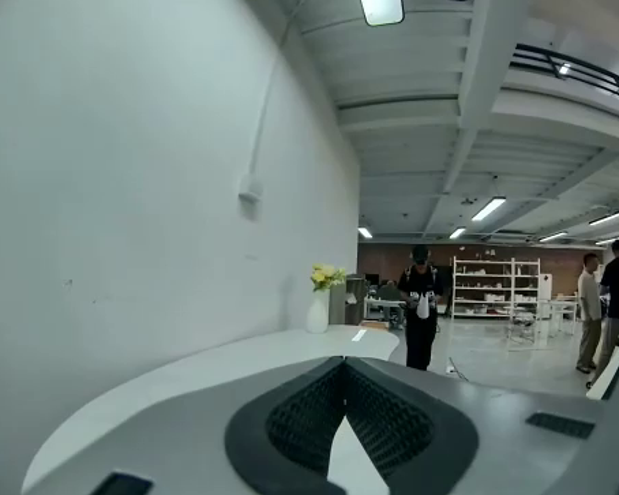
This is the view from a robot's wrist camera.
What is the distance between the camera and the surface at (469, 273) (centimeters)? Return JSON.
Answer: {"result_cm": 402.4}
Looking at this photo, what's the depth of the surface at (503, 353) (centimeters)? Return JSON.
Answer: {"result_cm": 222.9}
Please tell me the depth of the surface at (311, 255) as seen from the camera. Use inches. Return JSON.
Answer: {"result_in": 54.1}
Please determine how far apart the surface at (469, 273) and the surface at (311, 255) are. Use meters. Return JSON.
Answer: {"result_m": 4.676}
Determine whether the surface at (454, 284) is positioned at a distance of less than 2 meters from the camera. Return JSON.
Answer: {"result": false}
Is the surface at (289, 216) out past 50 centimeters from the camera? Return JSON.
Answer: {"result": true}
